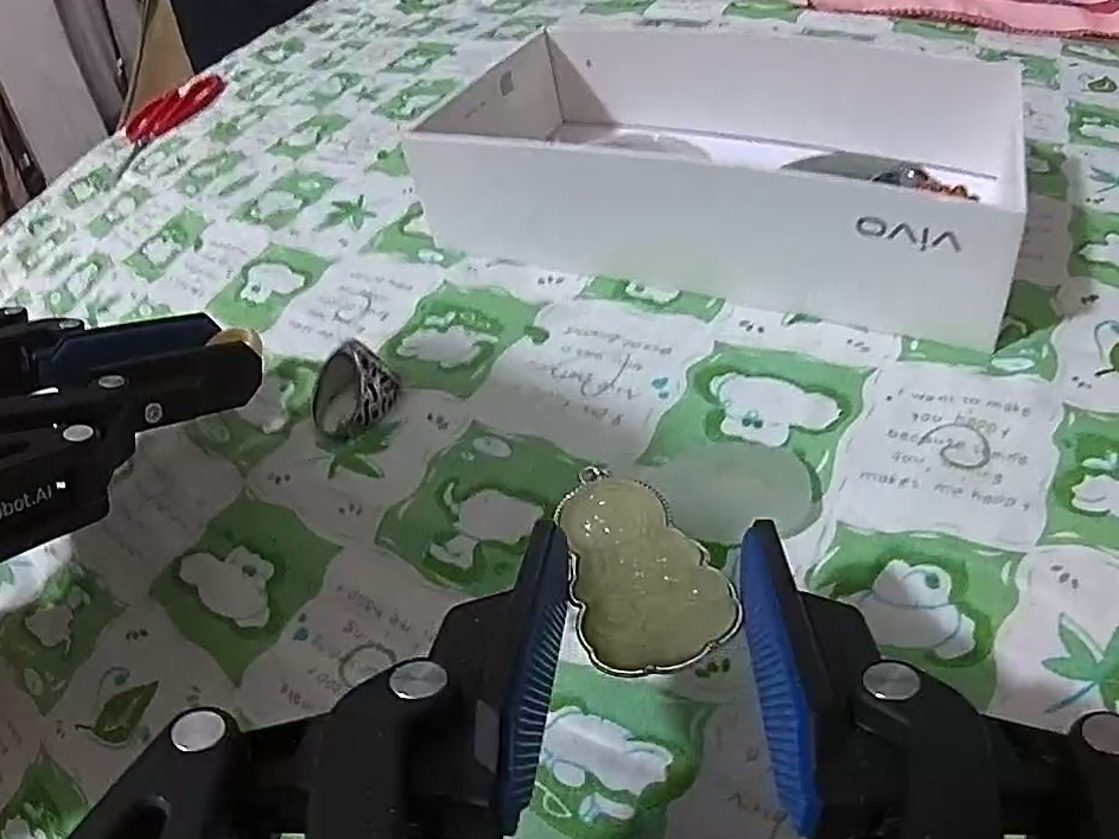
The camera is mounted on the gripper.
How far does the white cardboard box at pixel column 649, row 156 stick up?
42 mm

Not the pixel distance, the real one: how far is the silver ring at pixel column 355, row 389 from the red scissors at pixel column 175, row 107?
422 mm

